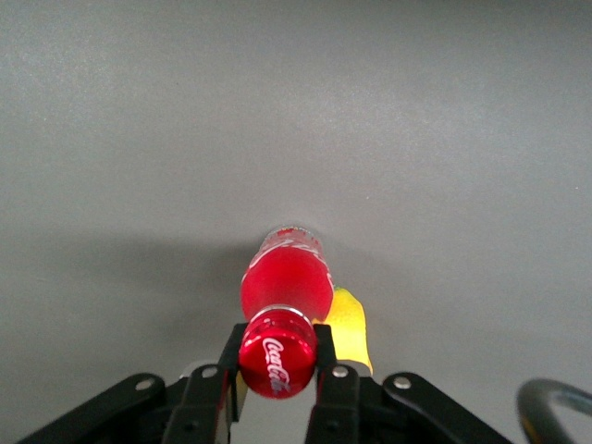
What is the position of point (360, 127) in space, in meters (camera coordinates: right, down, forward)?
(0.048, -0.076, 0.283)

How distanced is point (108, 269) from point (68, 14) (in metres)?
0.201

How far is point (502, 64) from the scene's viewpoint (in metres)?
0.279

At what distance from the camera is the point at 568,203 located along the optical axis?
0.963ft

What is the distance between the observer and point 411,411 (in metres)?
0.092

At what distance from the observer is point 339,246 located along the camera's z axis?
29.5cm

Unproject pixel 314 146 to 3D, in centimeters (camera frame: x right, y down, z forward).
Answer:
(1.1, -6.1, 28.5)

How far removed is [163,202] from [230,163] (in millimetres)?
64

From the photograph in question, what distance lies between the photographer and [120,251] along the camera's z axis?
293 mm

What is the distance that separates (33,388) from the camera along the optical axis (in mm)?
307

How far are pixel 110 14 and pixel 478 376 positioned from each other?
42.4 cm

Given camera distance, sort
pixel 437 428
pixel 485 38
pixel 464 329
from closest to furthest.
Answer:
1. pixel 437 428
2. pixel 485 38
3. pixel 464 329

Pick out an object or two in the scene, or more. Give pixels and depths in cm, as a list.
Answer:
- coke bottle [286, 281]: 16.3 cm

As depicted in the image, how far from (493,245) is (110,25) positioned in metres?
0.353

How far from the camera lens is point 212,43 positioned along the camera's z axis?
27.4 centimetres

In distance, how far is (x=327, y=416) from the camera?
3.16 inches

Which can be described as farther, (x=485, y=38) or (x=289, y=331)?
(x=485, y=38)

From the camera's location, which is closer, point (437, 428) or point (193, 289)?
point (437, 428)
